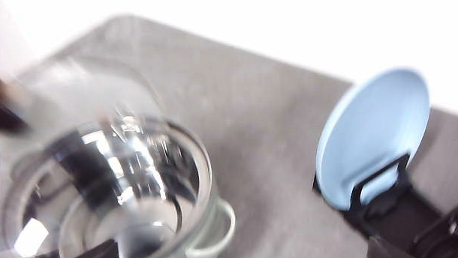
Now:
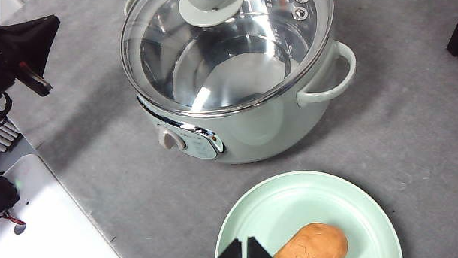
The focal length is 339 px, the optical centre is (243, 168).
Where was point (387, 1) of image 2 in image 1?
[261, 150]
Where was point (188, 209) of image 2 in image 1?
out of view
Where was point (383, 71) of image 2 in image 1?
[265, 211]
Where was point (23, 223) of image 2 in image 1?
out of view
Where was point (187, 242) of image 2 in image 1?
out of view
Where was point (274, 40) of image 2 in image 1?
[165, 190]
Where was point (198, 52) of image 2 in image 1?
[88, 204]
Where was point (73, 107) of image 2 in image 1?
out of view
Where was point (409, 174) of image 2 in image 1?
out of view
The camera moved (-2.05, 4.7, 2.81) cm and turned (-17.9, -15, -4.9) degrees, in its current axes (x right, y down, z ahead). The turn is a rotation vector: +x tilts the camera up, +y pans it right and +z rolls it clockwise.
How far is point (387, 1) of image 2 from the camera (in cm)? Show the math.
Match in image 1: (261, 150)
Lens distortion: small
With the camera's turn undone = (261, 150) rotated by (17.9, 15, 4.9) degrees = (365, 40)
Disparity in y = 40 - 1 = 39 px
Pixels from centre = 40 - 168 = -128 px
Depth = (focal length * move down - pixels from centre * move ahead) / disparity = (339 * 4.7 - (-128) * 2.81) / 39 = (1593.3 - (-359.68)) / 39 = 1952.98 / 39 = 50.1 cm
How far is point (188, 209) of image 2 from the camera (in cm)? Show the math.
Match in image 1: out of view, so can't triangulate
Depth ~ 45.0 cm
